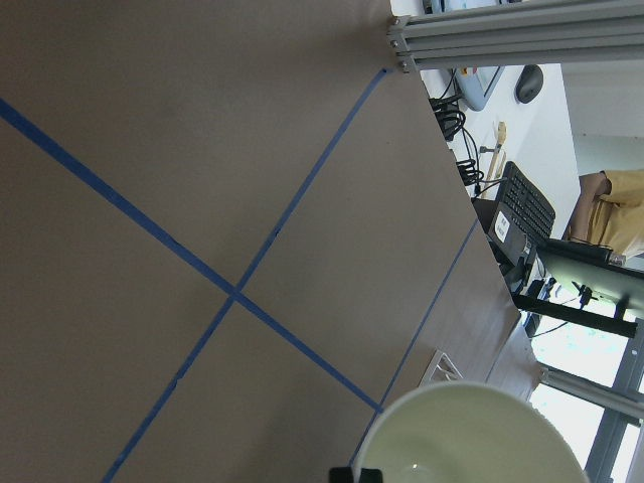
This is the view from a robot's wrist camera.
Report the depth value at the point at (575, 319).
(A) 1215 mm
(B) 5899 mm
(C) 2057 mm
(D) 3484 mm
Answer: (A)
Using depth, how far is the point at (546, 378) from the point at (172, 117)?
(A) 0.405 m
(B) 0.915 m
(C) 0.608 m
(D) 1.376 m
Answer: (D)
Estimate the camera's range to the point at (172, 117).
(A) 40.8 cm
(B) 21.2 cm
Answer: (A)
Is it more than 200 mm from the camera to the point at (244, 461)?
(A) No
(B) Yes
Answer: (B)
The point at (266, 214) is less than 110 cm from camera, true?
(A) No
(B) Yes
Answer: (B)
